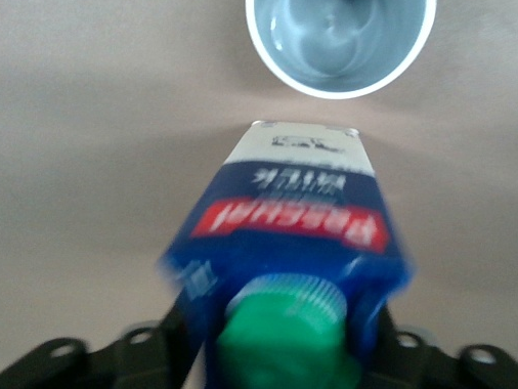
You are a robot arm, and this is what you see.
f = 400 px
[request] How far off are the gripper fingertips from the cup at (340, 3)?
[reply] 20 centimetres
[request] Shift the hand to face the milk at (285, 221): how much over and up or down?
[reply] right by 0 centimetres; up by 5 centimetres
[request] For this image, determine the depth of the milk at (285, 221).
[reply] 12 centimetres
